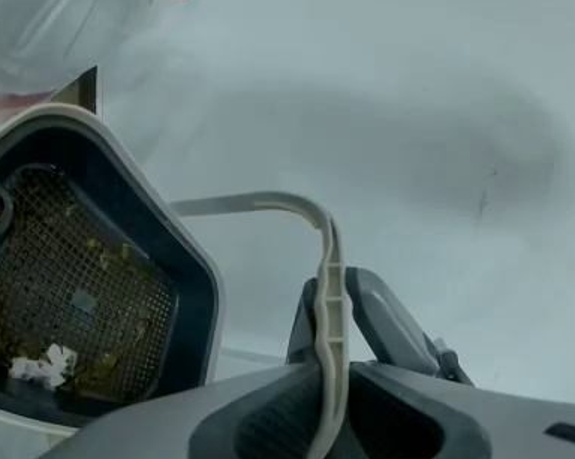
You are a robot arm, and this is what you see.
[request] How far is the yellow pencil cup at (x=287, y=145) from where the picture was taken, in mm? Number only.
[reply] Not in the image
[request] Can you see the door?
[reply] No
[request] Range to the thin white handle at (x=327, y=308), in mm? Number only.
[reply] 107
